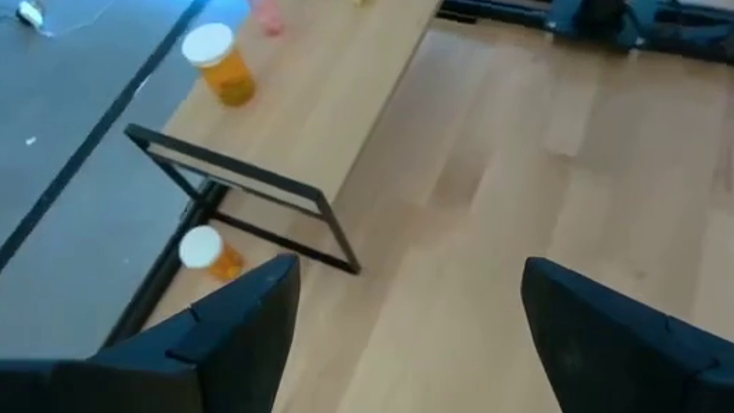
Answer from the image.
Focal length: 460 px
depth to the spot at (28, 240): 1.585 m
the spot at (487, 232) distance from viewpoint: 0.502 m
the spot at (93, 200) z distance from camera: 1.625 m
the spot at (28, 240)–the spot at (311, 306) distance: 1.566 m
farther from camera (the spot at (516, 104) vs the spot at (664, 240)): The spot at (516, 104)
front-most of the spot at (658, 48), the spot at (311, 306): The spot at (311, 306)
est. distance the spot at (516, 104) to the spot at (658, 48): 0.202 m
